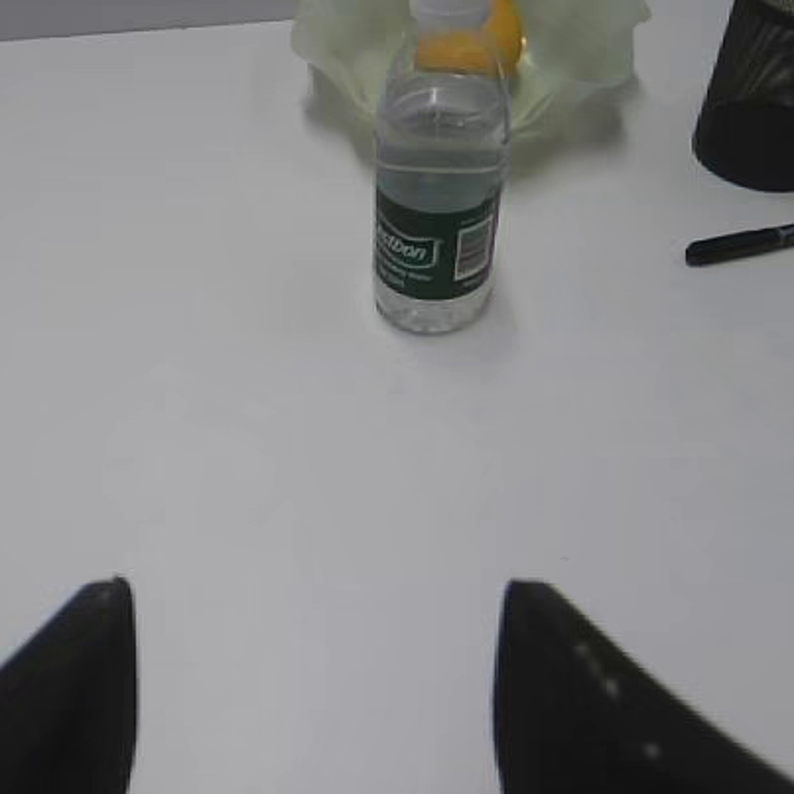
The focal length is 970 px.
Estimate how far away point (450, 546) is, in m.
0.40
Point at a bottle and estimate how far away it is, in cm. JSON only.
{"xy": [442, 125], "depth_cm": 39.7}
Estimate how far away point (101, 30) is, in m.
0.68
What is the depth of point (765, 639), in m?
0.36
